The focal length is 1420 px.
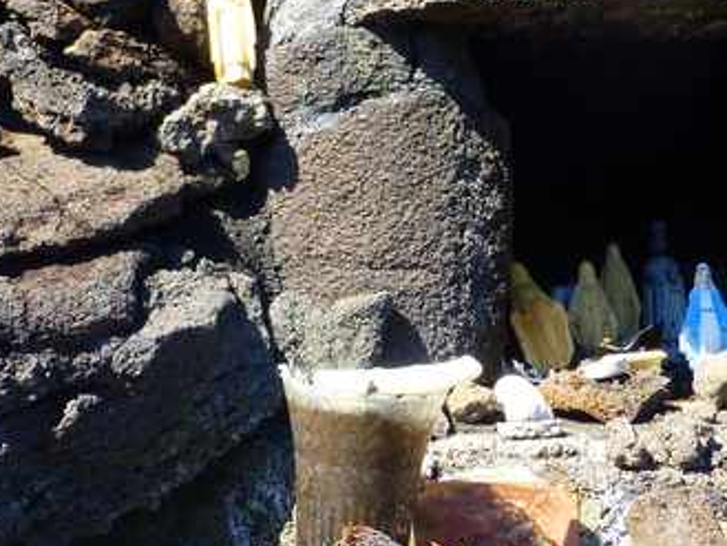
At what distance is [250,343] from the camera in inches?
145

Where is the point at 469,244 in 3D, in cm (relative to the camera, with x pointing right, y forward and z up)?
(29, 391, 8)

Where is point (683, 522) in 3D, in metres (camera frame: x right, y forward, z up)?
(0.69, 3.06, -0.53)

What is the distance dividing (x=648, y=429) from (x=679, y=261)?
5.17ft

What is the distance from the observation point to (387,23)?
151 inches

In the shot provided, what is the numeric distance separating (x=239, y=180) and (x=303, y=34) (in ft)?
1.45

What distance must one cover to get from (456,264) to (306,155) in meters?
0.51

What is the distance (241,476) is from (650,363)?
1.29 metres

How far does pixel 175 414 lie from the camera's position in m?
3.52

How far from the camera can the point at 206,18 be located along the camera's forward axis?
3982 millimetres

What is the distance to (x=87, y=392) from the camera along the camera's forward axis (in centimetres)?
336

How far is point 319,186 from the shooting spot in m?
3.91

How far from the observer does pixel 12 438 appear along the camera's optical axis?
330 cm

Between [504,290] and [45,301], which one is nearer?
[45,301]

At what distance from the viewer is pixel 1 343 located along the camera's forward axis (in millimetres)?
3264

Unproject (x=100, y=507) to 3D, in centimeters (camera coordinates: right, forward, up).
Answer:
(-64, 350, -57)

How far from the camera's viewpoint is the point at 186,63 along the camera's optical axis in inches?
159

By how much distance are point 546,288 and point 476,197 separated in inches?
46.3

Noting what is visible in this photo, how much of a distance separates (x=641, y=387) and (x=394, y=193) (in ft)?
2.93

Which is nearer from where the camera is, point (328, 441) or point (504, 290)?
point (328, 441)
